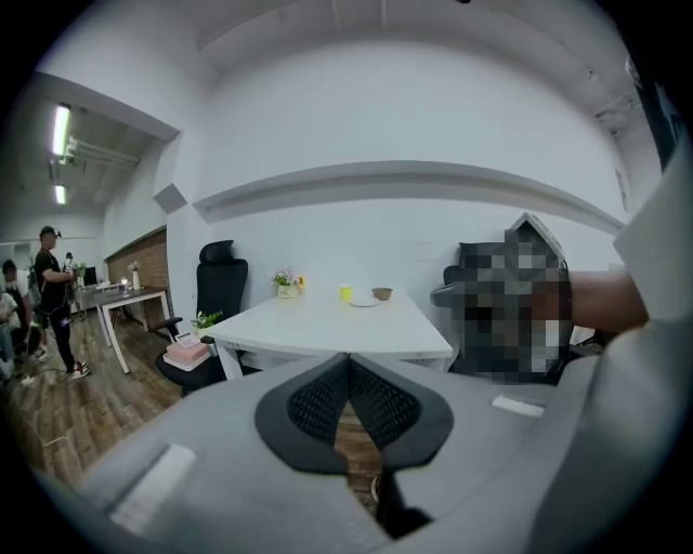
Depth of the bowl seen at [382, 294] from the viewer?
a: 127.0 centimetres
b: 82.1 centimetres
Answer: b
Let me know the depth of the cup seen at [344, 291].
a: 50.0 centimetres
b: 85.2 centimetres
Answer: b
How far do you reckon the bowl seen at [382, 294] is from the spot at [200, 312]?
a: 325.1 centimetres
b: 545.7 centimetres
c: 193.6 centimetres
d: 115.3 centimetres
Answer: d
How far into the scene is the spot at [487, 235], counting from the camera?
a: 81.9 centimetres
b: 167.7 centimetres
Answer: a
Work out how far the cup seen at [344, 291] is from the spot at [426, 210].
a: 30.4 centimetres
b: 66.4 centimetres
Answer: b
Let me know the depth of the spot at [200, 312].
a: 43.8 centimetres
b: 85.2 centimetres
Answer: b
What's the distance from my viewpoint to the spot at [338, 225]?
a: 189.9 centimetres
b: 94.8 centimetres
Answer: b
